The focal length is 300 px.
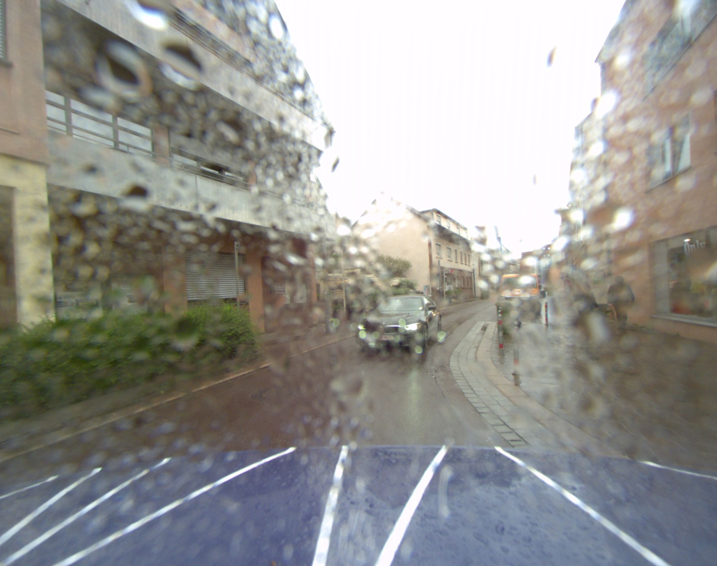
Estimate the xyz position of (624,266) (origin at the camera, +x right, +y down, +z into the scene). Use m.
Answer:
(9.48, -0.57, 11.16)

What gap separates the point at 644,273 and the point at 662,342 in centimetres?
222

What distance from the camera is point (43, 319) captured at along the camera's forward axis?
426 cm

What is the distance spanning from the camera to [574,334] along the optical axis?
10.0 m

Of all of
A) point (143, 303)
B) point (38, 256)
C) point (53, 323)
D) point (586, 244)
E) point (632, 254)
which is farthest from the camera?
point (586, 244)

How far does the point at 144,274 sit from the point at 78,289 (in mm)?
1406

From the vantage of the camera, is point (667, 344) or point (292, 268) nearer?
point (667, 344)

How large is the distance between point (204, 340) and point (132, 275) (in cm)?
370

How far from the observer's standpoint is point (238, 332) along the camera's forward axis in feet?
20.7

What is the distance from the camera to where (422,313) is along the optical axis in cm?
897

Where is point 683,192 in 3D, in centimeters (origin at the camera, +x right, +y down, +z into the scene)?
(813, -224, 797)

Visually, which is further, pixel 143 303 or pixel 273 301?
pixel 273 301

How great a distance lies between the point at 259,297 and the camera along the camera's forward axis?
10.8m

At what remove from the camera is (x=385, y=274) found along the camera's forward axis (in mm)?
24960

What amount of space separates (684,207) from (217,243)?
12.9 meters

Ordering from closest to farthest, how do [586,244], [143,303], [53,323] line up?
[53,323]
[143,303]
[586,244]

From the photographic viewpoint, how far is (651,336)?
9.09m

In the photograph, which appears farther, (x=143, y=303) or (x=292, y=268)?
(x=292, y=268)

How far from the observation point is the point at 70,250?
652 centimetres

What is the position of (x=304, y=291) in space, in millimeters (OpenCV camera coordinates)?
(-2424, 374, 12911)

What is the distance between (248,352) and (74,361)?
10.3 ft

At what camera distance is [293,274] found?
12.4 metres

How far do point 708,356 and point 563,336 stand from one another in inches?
128
